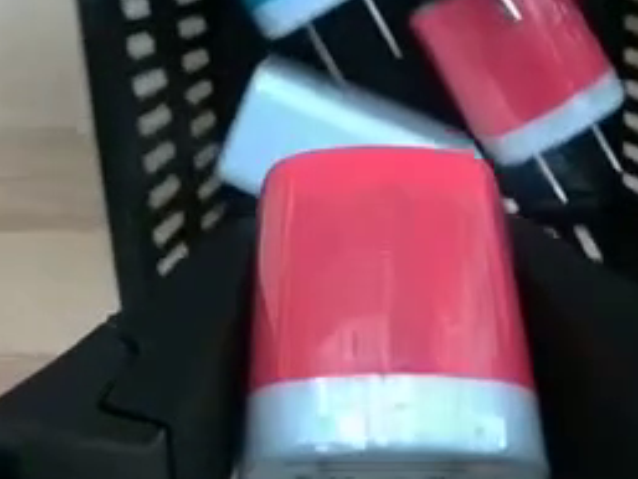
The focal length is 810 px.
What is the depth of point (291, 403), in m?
0.076
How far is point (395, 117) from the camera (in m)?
0.163
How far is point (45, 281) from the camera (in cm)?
20.1
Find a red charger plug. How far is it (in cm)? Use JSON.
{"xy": [395, 450], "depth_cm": 7.3}
